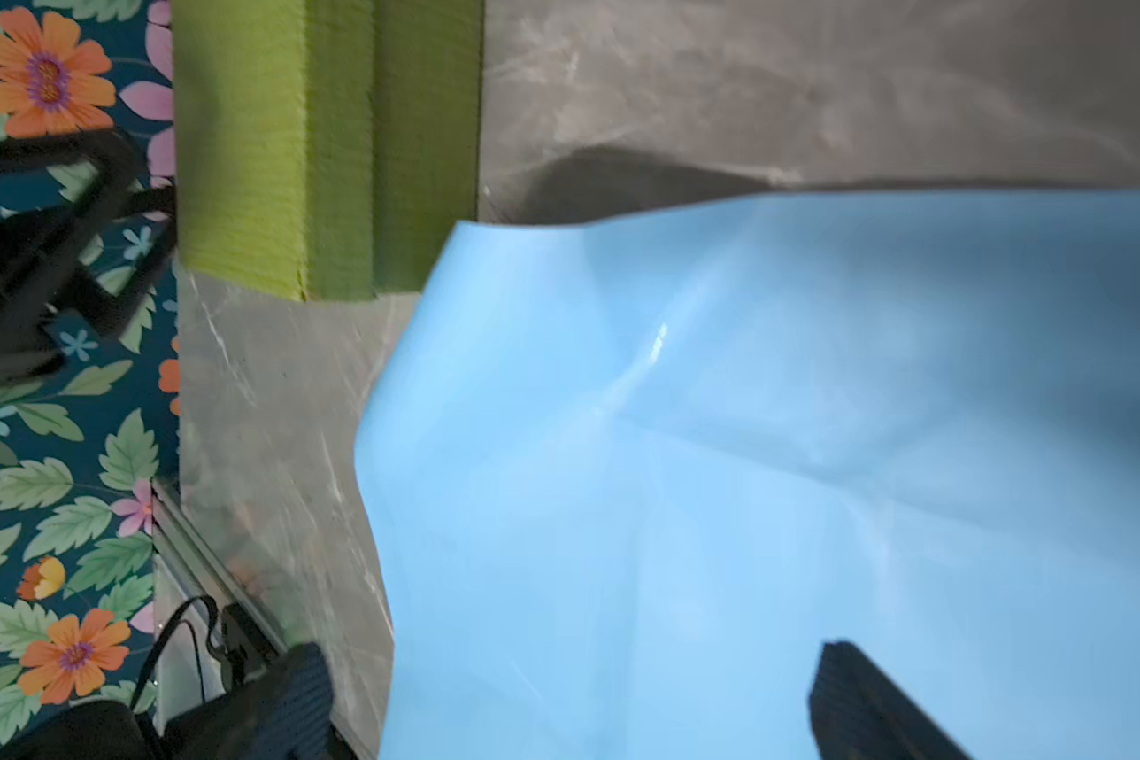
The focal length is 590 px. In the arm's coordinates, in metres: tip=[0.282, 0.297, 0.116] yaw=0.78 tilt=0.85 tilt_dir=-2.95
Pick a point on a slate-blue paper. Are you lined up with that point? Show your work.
Slate-blue paper: pixel (990, 433)
Where the gripper would land, going straight down: (808, 510)
Offset right in the picture ≈ 0.042 m
Offset up in the picture ≈ 0.026 m
Picture right, in the arm's axes = (cos(yaw), sin(yaw)) = (cos(0.78), sin(0.78)) = (0.711, 0.703)
Picture up, in the arm's axes = (-sin(yaw), cos(yaw)) = (-0.703, 0.711)
Move = offset right × picture right + offset up × picture up = 0.042 × (0.711, 0.703) + 0.026 × (-0.703, 0.711) = (0.012, 0.048) m
Target = tip + move = (0.282, 0.297) + (0.012, 0.048) = (0.294, 0.345) m
Distance to move = √(0.012² + 0.048²) = 0.049 m
Lined up (within 0.02 m)? 0.049 ≥ 0.02, so no
